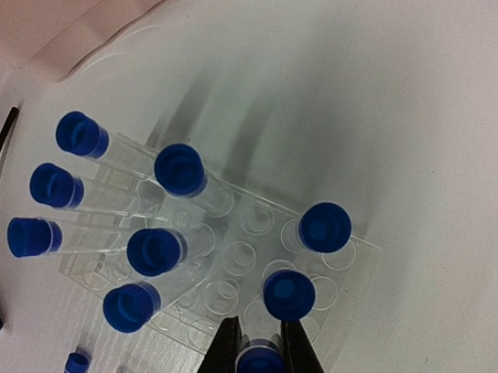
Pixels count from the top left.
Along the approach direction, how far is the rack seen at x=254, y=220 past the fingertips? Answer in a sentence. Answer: In the pointing direction, the distance still to close between the jaws and the rack seen at x=254, y=220 is 72 millimetres.
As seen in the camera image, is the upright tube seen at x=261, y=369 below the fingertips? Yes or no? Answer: Yes.
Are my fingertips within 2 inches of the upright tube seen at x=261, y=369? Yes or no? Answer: yes
